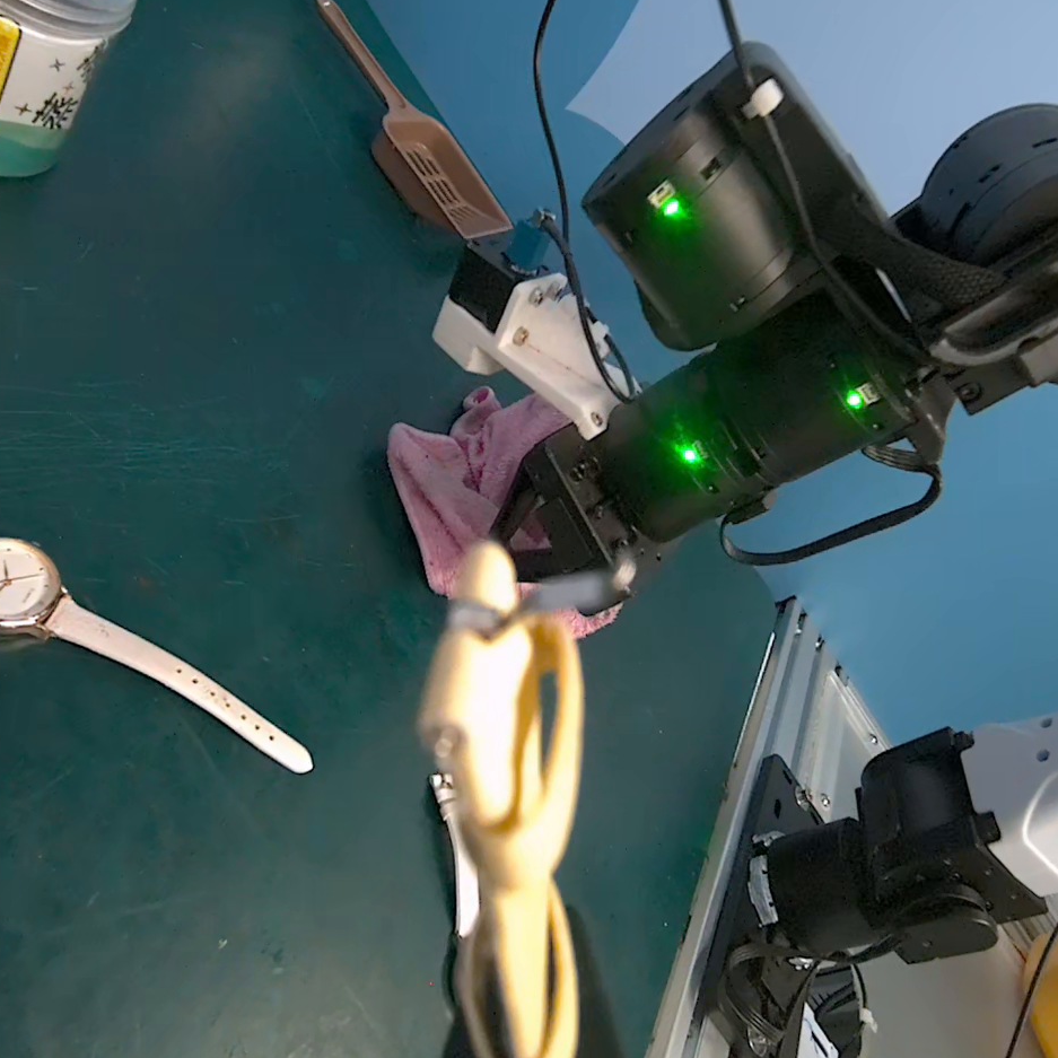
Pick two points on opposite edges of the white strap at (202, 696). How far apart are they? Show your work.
Actual size ≈ 10.0 cm
Opposite edges: (53, 611), (311, 758)
Size in pixels = √((311 - 53)² + (758 - 611)²) = 297 px
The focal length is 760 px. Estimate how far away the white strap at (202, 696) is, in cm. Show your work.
Distance = focal length · actual size / size in pixels = 760 · 10.0 / 297 = 25.6 cm
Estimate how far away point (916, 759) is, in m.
0.414
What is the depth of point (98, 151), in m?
0.349
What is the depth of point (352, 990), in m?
0.263
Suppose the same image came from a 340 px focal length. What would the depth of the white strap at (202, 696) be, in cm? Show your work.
Distance = focal length · actual size / size in pixels = 340 · 10.0 / 297 = 11.4 cm
